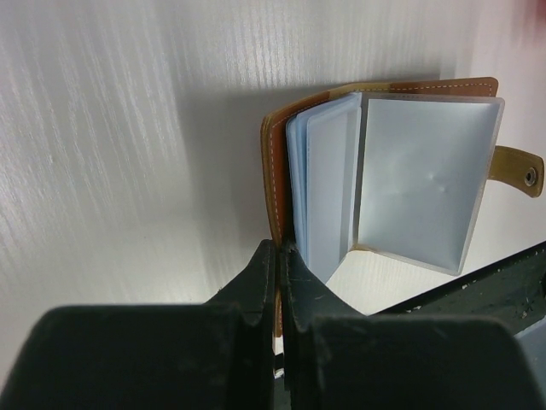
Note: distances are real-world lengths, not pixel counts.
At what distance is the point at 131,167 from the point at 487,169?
155 millimetres

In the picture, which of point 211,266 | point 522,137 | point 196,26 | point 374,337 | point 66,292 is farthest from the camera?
point 522,137

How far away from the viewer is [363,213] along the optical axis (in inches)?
6.82

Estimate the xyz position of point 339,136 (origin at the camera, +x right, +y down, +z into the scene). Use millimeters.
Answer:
(26, -29, 139)

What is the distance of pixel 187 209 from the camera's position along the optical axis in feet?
0.522

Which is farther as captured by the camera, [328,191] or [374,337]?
[328,191]

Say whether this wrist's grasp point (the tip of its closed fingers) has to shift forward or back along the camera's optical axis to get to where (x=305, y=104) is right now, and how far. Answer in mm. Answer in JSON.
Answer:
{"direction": "back", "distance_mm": 18}

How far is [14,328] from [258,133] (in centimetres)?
14.0

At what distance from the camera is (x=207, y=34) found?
0.435 ft

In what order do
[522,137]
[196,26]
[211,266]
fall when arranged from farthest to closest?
[522,137], [211,266], [196,26]

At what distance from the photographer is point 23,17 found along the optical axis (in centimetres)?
10.8

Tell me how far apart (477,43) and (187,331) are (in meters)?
0.230

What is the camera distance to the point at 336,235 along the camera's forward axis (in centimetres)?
16.1

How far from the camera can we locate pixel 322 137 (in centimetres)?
12.8

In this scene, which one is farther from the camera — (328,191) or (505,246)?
(505,246)

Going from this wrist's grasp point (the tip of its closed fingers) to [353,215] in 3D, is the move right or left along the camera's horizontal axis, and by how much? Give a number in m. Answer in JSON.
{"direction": "right", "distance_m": 0.038}

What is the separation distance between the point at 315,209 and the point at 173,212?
0.068 m

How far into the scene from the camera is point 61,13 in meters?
0.112

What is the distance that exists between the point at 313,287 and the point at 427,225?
0.323 ft

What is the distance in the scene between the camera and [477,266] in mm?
296

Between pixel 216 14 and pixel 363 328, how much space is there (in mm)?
136

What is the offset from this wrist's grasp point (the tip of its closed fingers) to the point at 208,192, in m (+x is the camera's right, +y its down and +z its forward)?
(-0.034, -0.025, 0.011)

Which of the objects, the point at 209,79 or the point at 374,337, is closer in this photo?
the point at 374,337

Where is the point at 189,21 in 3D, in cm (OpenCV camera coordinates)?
(-3.4, -7.1, 12.8)

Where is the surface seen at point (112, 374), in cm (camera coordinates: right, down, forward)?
(-1.5, 1.5, 3.0)

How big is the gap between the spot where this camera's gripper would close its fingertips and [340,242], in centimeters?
3.6

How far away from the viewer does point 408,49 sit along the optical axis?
175 millimetres
